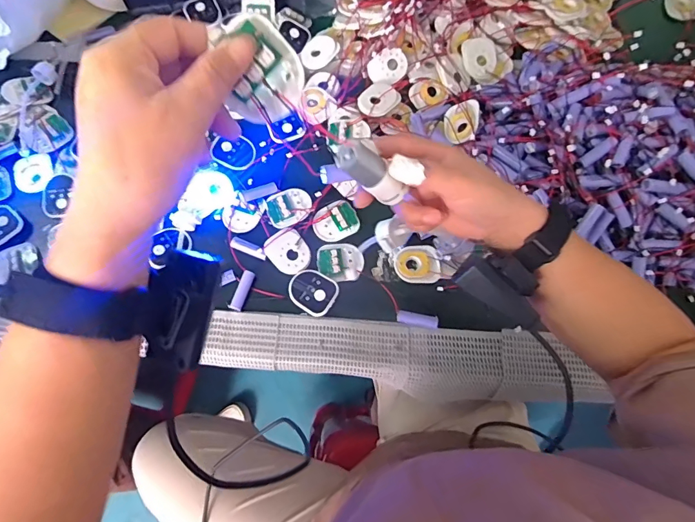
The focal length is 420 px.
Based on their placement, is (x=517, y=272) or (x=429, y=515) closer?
(x=429, y=515)

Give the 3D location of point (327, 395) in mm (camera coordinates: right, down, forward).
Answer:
(-55, 363, 1124)

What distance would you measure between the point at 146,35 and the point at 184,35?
0.022 metres

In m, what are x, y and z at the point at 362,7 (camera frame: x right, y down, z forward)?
(0.022, -0.375, 0.618)

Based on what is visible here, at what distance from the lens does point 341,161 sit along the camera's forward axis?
0.293 metres

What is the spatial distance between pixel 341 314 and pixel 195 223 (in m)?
0.220

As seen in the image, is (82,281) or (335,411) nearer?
(82,281)

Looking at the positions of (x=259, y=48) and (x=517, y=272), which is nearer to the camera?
(x=259, y=48)

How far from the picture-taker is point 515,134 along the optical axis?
546mm

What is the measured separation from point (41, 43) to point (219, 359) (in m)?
0.553

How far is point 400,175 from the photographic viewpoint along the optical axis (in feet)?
0.993

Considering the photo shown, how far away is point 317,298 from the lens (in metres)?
0.510

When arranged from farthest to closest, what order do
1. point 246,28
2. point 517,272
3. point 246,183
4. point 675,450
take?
point 246,183 > point 517,272 > point 675,450 > point 246,28

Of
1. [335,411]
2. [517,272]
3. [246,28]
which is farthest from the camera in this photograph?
[335,411]

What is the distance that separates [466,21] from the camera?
59.8cm

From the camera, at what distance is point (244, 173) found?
22.53 inches

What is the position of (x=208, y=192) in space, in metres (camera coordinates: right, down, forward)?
(-0.183, -0.089, 0.543)

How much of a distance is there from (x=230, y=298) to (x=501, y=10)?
1.818ft

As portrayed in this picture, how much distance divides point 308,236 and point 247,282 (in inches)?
3.85

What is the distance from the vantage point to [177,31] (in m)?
0.210

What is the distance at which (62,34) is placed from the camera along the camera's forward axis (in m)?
0.639

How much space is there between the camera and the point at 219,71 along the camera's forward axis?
0.684 ft

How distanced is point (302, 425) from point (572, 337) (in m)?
0.869
